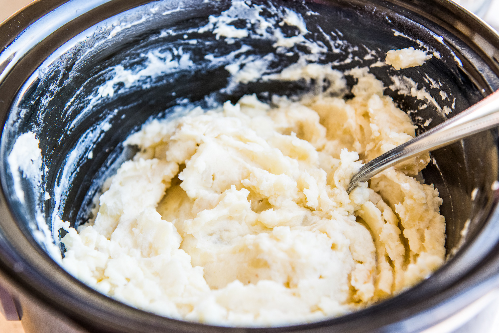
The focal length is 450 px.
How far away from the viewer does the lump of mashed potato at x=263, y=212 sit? Looks like 24.9cm.
